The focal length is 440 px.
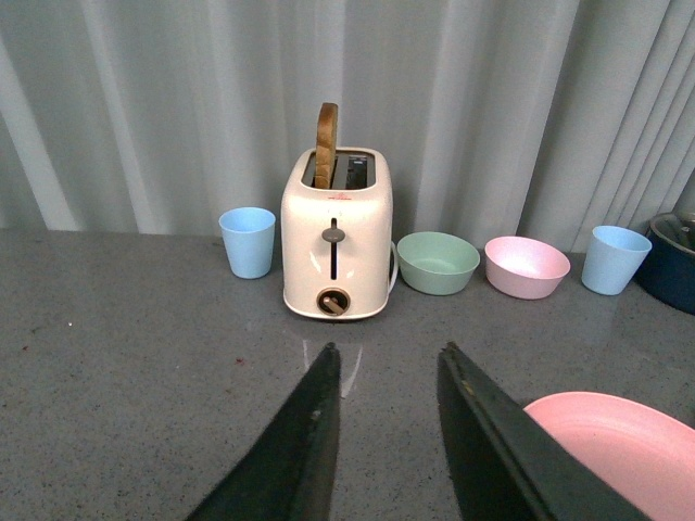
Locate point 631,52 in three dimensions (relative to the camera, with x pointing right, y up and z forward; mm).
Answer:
(360, 271, 543)

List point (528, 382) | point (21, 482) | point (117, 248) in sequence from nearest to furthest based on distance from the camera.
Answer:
point (21, 482)
point (528, 382)
point (117, 248)

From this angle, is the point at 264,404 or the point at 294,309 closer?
the point at 264,404

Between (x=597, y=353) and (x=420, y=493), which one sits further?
(x=597, y=353)

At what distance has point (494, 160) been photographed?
646 millimetres

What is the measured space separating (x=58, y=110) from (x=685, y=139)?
0.913m

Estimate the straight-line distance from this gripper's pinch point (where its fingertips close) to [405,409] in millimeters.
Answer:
358

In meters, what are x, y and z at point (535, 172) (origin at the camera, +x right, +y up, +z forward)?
(0.304, 0.153, 0.694)

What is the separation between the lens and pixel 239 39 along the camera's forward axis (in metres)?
0.563

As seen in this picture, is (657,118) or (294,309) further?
(657,118)

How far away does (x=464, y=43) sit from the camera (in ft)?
1.862

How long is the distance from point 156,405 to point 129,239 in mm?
394

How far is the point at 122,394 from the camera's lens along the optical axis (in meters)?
0.438

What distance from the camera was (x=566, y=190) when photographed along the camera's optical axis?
0.665 meters

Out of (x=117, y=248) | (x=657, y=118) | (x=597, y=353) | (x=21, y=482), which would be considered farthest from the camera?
(x=117, y=248)

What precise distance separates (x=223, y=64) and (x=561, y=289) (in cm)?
57.0

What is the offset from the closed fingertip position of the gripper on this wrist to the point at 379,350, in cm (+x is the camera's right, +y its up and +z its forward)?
(2.9, -7.6, 40.9)

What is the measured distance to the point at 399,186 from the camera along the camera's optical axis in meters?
0.702

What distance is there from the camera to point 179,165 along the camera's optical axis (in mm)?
687

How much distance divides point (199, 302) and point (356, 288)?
222 millimetres

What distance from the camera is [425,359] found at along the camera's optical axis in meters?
0.498

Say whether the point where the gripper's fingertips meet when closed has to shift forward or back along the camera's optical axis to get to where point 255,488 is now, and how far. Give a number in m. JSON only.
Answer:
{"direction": "back", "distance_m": 0.043}

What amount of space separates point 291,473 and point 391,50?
0.640 m

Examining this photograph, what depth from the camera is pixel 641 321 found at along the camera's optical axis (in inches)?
22.55

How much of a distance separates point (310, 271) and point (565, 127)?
0.436m

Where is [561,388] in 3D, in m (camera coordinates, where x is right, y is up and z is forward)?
(0.234, -0.132, 0.469)

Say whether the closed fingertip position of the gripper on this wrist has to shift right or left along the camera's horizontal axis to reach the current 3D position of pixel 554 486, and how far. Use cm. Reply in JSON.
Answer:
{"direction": "right", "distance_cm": 2.0}
